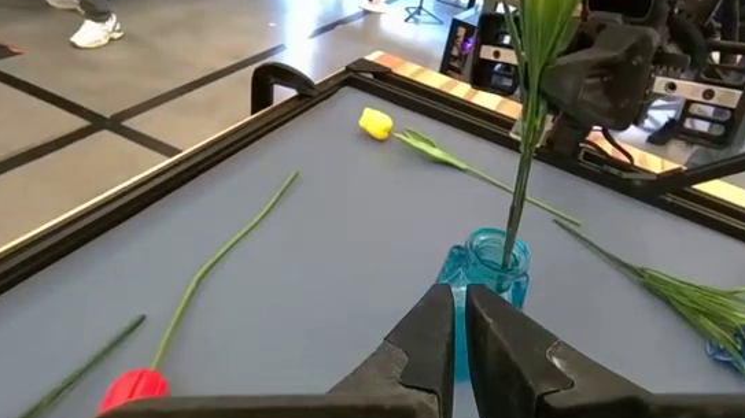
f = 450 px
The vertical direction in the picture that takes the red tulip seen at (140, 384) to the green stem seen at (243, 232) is up.
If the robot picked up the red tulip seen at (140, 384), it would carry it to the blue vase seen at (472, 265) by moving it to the right in the frame.
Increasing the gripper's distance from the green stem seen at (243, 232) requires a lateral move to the right.
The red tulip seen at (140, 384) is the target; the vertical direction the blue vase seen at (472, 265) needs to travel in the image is down.
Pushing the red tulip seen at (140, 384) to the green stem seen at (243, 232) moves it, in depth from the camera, farther
